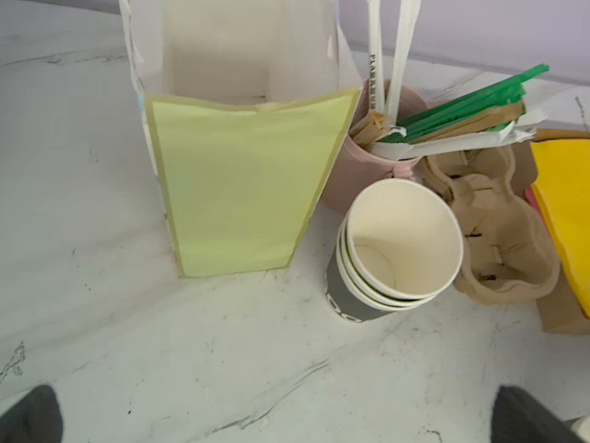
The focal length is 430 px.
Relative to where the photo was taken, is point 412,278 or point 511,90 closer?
point 511,90

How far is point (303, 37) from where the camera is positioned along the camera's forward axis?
0.340 metres

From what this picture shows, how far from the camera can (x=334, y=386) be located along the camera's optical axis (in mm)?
421

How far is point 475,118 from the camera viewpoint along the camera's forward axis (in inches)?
12.68

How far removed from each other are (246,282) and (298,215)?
0.136 metres

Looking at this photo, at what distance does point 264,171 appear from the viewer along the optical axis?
10.50 inches

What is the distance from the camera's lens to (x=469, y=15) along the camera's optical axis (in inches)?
22.37

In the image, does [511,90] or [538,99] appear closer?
[511,90]

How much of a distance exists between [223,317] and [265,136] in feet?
0.783

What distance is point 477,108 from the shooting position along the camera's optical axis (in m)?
0.331

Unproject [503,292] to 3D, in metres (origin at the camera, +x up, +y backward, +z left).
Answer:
(-0.059, -0.420, -0.193)

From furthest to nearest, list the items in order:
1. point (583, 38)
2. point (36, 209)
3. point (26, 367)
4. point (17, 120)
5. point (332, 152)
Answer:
1. point (583, 38)
2. point (17, 120)
3. point (36, 209)
4. point (26, 367)
5. point (332, 152)

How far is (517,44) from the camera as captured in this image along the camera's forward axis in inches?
24.00

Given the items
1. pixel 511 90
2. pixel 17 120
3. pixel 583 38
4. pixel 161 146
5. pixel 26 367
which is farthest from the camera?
pixel 583 38

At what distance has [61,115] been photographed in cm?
47.7

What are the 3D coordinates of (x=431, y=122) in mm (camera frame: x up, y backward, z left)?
(82, -373, -118)

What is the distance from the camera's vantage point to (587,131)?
1.978ft

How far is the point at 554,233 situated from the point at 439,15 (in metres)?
0.301

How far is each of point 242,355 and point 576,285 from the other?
1.079 ft

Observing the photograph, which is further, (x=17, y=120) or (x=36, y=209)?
(x=17, y=120)

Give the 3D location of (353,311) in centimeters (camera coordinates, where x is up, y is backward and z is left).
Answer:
(-7.1, -39.2, -5.0)

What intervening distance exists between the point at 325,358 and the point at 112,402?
191 millimetres

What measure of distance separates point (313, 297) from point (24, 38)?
1.504ft
